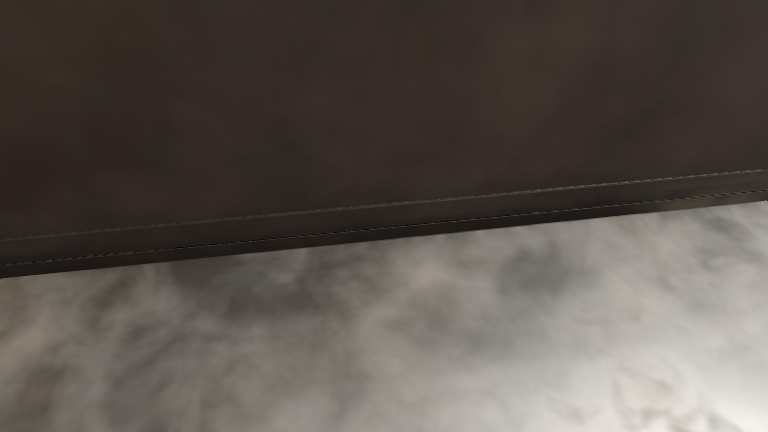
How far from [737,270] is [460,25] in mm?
257

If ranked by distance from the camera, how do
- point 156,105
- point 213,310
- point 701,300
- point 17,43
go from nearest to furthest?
1. point 17,43
2. point 156,105
3. point 213,310
4. point 701,300

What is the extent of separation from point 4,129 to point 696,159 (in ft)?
1.484

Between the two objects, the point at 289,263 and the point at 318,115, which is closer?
the point at 318,115

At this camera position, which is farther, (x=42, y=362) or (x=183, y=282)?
(x=183, y=282)

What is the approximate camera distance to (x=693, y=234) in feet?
1.199

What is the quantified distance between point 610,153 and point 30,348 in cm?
38.7

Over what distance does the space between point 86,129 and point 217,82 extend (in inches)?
3.05

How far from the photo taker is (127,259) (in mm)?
351

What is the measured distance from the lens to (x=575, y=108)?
1.058 ft

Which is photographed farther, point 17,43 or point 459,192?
point 459,192

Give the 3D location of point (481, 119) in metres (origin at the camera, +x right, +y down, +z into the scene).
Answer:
(0.061, -0.061, 0.315)

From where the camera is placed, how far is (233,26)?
9.67 inches

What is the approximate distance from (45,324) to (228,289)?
10.3cm

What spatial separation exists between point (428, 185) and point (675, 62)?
0.561 ft

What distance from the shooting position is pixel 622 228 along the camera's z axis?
1.201 ft

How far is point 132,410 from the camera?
0.849ft

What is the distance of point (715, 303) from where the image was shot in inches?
12.75

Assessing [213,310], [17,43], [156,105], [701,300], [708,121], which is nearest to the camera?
[17,43]

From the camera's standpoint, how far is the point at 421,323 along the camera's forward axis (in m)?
0.303

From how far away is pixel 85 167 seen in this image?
29.0cm

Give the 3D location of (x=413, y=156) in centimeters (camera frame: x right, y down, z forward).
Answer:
(1.9, -3.9, 32.8)

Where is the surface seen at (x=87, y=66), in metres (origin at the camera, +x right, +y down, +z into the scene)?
(-0.146, -0.074, 0.247)
